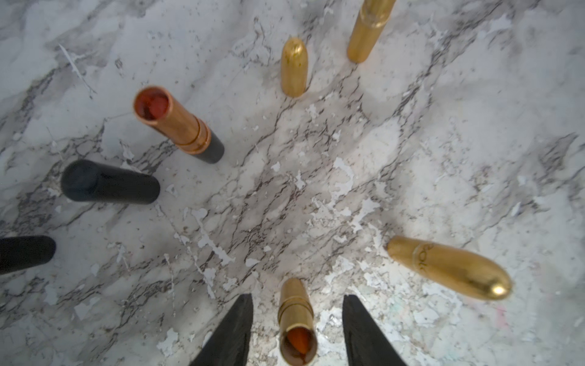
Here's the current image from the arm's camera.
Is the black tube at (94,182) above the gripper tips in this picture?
yes
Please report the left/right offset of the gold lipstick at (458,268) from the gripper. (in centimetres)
7.2 centimetres right
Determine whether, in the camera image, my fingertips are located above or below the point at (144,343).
above
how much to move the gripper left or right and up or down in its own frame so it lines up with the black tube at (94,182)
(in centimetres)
9.8 centimetres left, 4.5 centimetres up
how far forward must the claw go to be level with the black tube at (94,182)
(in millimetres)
28 millimetres
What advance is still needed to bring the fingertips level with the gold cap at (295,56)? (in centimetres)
7.9 centimetres
